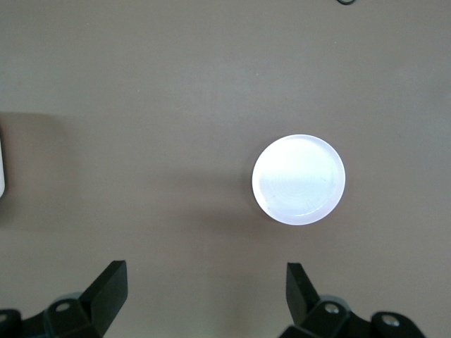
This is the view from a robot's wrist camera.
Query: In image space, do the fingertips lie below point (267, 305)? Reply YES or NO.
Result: NO.
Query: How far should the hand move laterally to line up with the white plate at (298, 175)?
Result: Right: 0.160 m.
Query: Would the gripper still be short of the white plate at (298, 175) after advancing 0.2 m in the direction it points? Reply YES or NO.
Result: YES.
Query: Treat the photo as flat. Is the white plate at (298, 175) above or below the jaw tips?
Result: Above.
